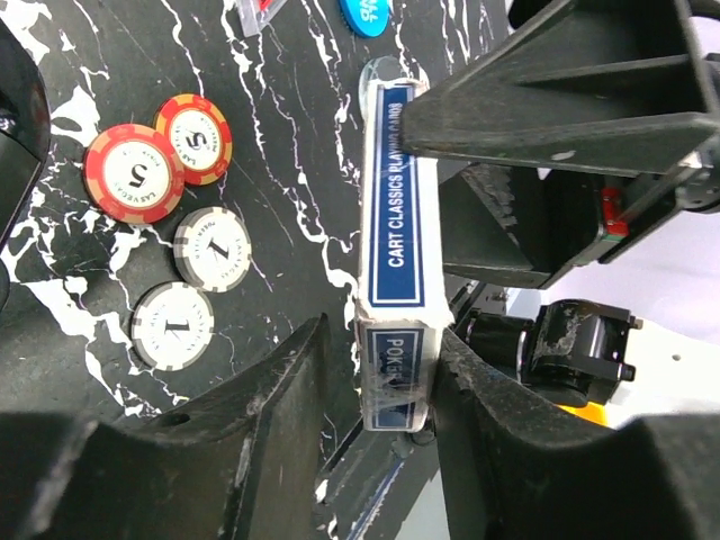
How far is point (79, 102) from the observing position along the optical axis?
185 millimetres

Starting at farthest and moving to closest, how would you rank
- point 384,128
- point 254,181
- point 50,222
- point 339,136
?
1. point 339,136
2. point 254,181
3. point 50,222
4. point 384,128

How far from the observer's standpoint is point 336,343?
12.68 inches

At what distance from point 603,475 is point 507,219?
0.182 metres

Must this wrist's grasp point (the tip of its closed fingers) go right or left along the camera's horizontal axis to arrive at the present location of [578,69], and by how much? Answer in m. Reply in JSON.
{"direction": "right", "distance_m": 0.056}

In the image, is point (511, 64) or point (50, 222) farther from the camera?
point (50, 222)

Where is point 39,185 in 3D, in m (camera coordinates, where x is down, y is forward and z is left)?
(-0.030, 0.176, 0.113)

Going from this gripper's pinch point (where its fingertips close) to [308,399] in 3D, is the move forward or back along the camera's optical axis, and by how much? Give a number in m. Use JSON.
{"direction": "back", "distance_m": 0.039}

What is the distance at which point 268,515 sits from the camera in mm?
75

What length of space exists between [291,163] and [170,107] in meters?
0.079

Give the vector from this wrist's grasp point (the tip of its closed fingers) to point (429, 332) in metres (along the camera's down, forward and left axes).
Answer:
(-0.006, -0.043, -0.010)

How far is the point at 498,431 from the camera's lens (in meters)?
0.066

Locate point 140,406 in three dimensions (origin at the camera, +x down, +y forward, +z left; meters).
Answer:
(0.059, 0.212, 0.094)

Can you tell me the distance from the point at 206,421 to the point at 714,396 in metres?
0.410

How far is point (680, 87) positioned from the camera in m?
0.126

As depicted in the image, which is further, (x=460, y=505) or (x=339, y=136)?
(x=339, y=136)

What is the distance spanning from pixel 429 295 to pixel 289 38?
0.713ft

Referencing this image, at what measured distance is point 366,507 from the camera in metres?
0.365

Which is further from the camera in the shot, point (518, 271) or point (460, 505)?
point (518, 271)

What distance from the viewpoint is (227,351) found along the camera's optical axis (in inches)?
9.80

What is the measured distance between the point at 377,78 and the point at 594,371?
276mm

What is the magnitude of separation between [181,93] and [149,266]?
0.077 meters

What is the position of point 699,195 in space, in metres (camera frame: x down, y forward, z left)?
(-0.029, 0.181, -0.131)

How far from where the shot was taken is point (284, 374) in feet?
0.327

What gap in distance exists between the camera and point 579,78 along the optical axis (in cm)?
13.2

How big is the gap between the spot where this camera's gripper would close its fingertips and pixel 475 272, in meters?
0.073

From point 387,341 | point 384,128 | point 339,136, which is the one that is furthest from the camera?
point 339,136
